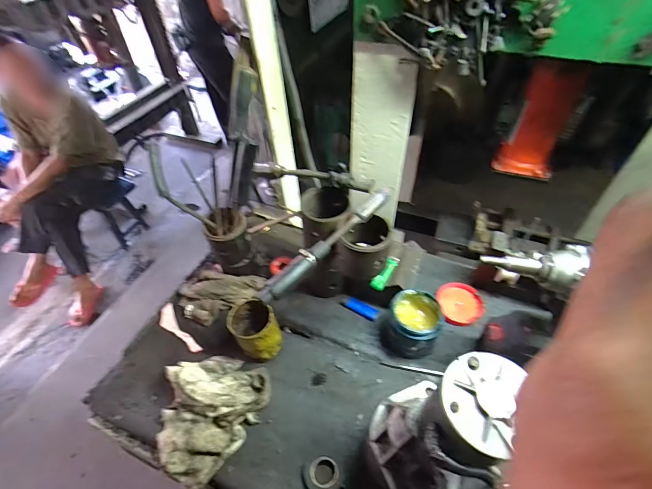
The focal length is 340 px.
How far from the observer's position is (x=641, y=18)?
0.48 metres

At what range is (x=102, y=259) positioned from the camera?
2379 millimetres

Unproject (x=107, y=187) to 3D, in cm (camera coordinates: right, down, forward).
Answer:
(-134.5, -34.9, 211.2)

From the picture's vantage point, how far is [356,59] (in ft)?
2.23

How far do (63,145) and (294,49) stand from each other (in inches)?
56.36

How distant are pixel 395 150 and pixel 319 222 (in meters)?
0.33

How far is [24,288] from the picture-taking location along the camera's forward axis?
1870 millimetres

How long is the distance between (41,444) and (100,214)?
51.11 inches

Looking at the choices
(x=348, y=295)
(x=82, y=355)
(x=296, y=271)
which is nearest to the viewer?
(x=296, y=271)

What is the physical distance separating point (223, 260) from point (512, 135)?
0.71 meters

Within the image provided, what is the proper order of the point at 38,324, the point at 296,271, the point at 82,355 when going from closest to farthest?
1. the point at 296,271
2. the point at 82,355
3. the point at 38,324

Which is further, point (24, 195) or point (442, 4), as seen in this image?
point (24, 195)

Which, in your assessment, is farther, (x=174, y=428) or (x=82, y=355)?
(x=82, y=355)

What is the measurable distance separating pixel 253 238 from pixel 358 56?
1.609ft

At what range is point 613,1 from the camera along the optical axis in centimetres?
48.3

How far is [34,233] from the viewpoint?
1765 mm

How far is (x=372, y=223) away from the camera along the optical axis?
596 mm

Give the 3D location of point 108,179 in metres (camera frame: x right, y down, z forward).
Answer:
(-1.288, -0.384, 2.033)

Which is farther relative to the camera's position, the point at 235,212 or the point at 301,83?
the point at 301,83

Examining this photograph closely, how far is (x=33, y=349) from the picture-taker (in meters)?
1.93

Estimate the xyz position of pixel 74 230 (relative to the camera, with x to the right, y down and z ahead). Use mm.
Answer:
(-1433, -82, 1949)

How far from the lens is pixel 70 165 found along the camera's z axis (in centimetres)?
174.7

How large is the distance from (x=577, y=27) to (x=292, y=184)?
1.871ft
